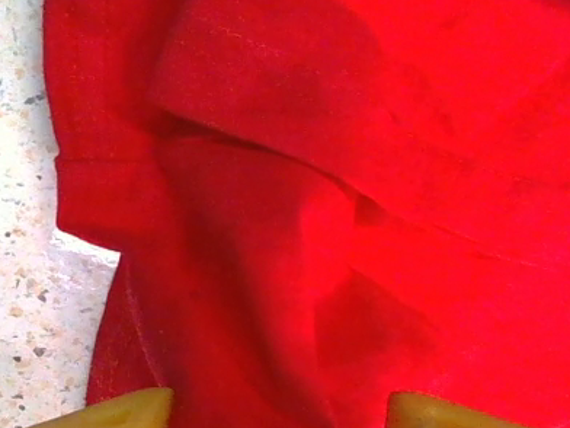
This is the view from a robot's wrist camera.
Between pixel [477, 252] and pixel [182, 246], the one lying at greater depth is pixel [477, 252].
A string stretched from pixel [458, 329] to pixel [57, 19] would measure 14cm.
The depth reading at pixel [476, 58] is 14cm.
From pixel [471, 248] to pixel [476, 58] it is 6cm.
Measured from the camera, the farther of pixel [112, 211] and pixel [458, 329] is pixel [458, 329].
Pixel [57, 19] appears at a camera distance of 13cm.
